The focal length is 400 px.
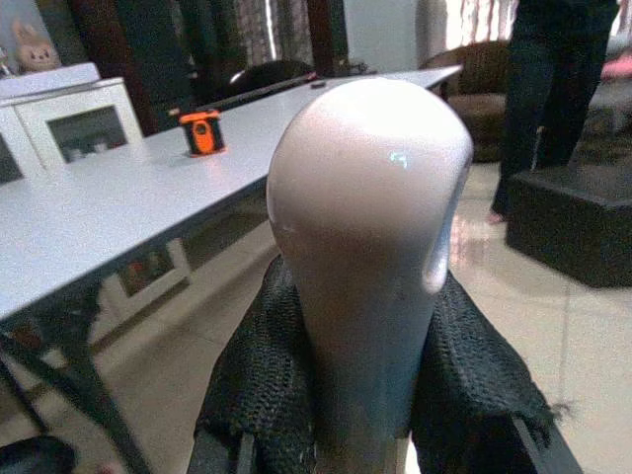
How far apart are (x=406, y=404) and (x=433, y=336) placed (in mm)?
13

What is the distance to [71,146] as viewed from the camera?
1.159m

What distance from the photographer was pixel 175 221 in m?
0.506

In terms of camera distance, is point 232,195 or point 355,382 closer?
point 355,382

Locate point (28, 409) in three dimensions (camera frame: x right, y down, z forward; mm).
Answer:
(-667, 393, 921)

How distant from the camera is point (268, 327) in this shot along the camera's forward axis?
64 mm

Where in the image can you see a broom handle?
(365, 226)

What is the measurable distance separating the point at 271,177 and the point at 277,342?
2.6 centimetres

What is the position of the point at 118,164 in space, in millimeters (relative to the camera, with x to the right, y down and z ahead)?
(-431, -158, 865)

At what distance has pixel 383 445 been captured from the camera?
0.241 feet

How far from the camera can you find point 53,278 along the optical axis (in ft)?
1.360

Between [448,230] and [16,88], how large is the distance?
51.19 inches

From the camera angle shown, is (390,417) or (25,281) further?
(25,281)

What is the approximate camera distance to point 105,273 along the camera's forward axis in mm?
440

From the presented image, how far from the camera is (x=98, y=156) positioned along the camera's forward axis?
3.249 ft

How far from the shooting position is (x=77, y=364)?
0.476 m

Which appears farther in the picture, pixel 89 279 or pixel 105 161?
pixel 105 161
